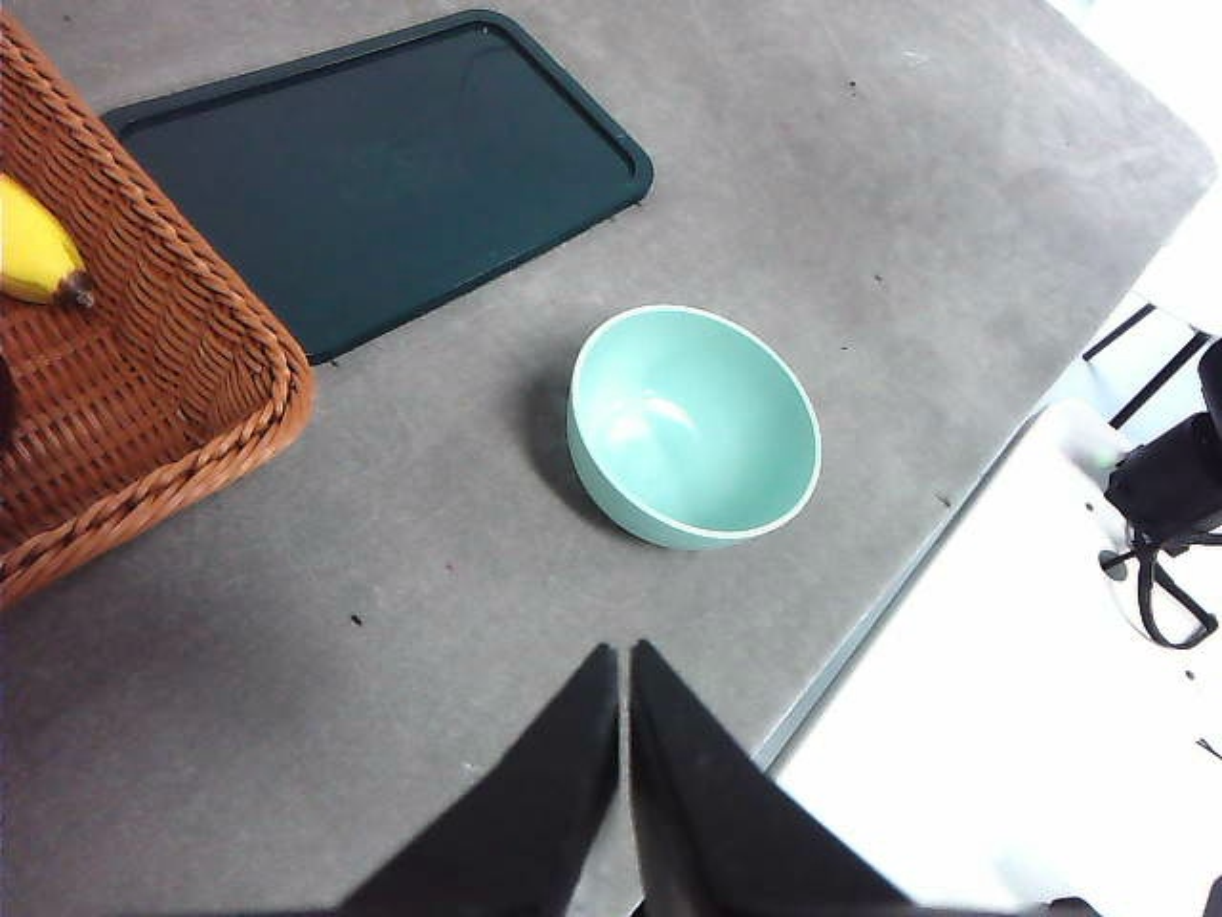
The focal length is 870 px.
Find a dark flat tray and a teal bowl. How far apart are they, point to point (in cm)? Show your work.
Dark flat tray: at (382, 174), depth ≈ 45.8 cm
Teal bowl: at (692, 423), depth ≈ 44.9 cm
Difference across the image ≈ 20.9 cm
Depth difference = 45.8 − 44.9 = 0.9 cm
Straight-line distance = √(difference across the image² + depth difference²) = √(20.9² + 0.9²) = 20.9 cm
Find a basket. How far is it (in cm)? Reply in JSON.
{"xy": [144, 383], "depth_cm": 35.4}
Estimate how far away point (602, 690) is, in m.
0.11
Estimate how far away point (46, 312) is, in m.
0.35
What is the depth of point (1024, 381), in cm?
56.6
